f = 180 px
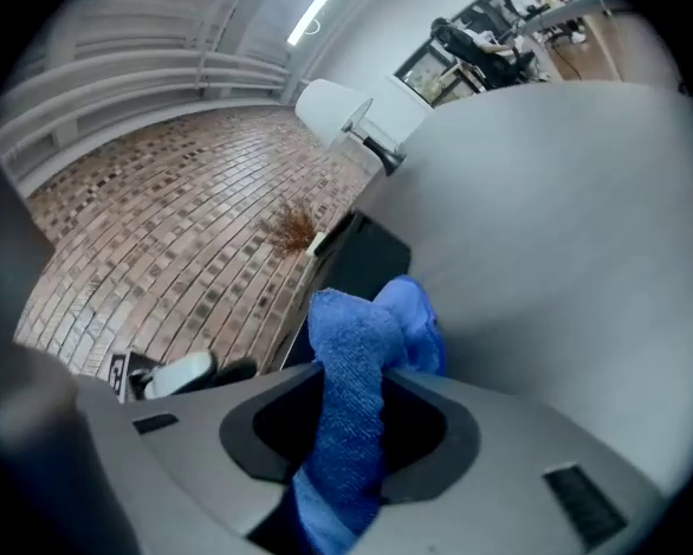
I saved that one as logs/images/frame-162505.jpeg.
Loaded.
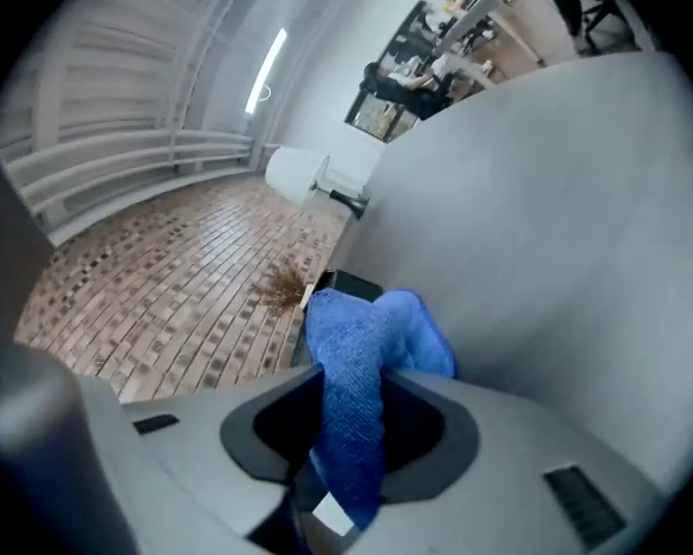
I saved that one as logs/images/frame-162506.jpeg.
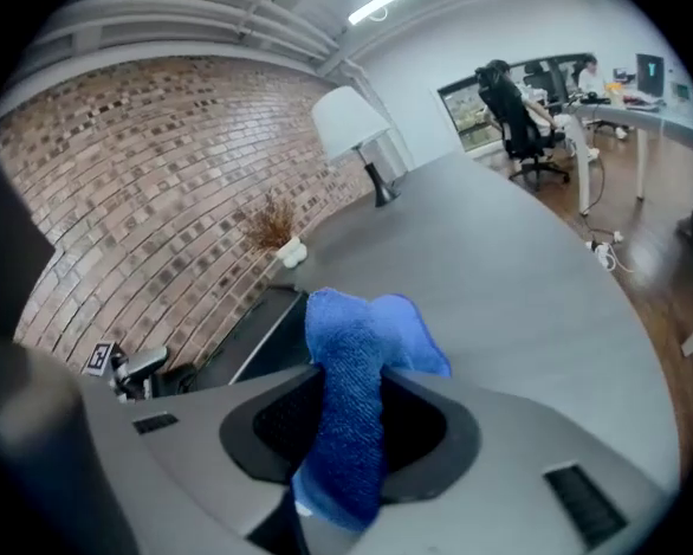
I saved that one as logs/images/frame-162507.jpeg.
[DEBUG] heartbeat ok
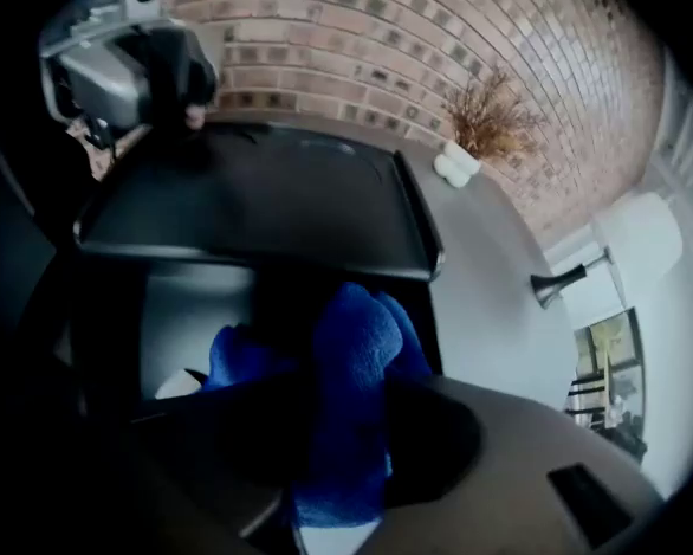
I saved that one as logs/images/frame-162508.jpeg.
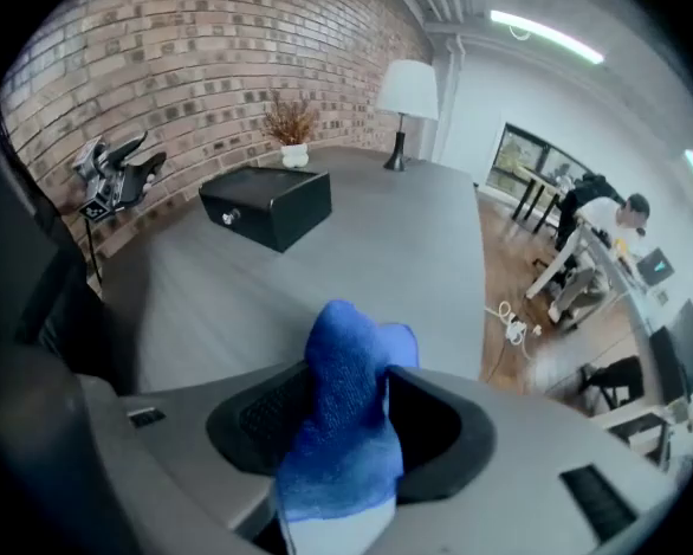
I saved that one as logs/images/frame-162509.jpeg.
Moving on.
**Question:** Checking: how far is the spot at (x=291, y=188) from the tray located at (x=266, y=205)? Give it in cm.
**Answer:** 4.8cm

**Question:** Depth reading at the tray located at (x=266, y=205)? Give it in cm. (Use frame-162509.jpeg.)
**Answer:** 22.3cm

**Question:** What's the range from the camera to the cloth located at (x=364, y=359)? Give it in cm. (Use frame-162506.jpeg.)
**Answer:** 9.4cm

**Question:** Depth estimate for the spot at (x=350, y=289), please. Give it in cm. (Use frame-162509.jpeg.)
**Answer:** 22.3cm

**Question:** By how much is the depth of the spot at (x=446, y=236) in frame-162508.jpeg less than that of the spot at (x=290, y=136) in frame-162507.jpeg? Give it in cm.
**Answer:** 85.5cm

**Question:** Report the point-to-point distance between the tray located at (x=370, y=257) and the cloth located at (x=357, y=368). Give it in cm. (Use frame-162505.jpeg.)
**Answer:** 11.3cm

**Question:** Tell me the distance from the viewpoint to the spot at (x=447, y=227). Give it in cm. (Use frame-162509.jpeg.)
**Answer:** 33.2cm

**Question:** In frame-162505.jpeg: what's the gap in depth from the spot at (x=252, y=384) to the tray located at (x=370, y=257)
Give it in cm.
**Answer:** 10.8cm

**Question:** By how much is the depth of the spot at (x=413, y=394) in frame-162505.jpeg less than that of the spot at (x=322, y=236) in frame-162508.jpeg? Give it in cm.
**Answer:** 2.3cm

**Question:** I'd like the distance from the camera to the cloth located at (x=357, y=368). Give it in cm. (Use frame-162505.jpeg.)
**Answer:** 9.2cm

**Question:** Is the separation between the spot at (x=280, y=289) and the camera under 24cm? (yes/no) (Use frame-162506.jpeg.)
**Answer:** no

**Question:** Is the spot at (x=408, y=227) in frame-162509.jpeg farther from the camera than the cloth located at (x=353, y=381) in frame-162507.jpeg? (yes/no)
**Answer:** yes

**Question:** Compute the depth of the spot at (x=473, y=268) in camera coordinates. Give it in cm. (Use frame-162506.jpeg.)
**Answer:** 11.3cm

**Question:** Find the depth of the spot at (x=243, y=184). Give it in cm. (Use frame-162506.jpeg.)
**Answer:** 195.4cm

